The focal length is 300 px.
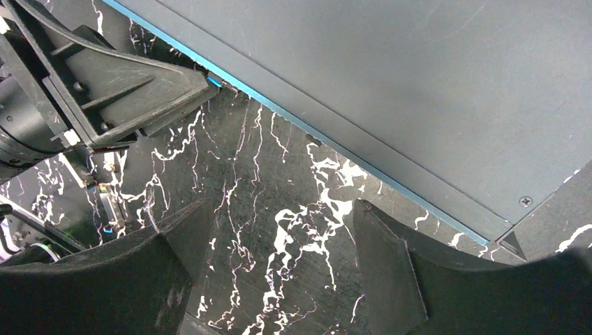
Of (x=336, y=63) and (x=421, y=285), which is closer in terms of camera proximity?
(x=421, y=285)

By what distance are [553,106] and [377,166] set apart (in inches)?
3.42

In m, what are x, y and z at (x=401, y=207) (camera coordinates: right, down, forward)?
(0.080, 0.028, 0.231)

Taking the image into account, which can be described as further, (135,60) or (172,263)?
(135,60)

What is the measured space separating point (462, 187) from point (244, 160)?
172 mm

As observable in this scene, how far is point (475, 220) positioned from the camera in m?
0.171

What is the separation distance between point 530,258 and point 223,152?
25.1 centimetres

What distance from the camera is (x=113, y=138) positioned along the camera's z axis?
204 millimetres

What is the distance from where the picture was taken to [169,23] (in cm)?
19.7

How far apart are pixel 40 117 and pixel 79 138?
40 millimetres

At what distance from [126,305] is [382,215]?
8.9 centimetres

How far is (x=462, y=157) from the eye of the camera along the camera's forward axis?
161mm

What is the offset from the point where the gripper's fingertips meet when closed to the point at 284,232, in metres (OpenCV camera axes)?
(-0.003, 0.039, 0.132)

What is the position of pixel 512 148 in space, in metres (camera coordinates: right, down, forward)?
(0.109, -0.011, 0.151)

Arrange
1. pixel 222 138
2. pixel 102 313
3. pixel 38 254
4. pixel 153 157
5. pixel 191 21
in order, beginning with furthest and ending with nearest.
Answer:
pixel 38 254 → pixel 153 157 → pixel 222 138 → pixel 191 21 → pixel 102 313

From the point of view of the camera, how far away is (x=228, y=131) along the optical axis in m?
0.263

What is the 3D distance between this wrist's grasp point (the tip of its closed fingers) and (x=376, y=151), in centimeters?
6.8

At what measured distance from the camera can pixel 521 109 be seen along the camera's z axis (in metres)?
0.144

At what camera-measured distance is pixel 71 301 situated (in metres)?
0.055

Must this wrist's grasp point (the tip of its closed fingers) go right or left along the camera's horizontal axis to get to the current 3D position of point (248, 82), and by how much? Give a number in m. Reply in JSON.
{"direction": "left", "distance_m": 0.022}

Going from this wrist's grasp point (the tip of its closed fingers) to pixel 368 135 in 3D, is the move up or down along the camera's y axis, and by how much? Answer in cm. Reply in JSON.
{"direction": "up", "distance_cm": 3.8}

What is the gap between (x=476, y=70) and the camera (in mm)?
145

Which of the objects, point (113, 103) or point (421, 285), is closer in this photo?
point (421, 285)

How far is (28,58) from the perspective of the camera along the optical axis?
7.65 inches

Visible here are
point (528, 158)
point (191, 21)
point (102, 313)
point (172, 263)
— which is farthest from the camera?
point (191, 21)

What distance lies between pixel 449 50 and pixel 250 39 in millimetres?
110

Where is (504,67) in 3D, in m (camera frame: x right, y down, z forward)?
(0.098, -0.049, 0.141)
